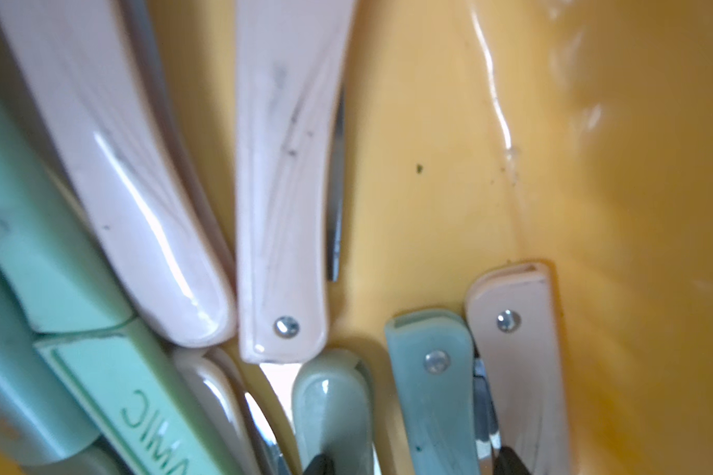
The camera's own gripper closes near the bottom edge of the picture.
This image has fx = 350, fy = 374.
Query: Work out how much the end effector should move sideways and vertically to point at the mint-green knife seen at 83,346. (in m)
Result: You'd go 0.07 meters left and 0.04 meters up.
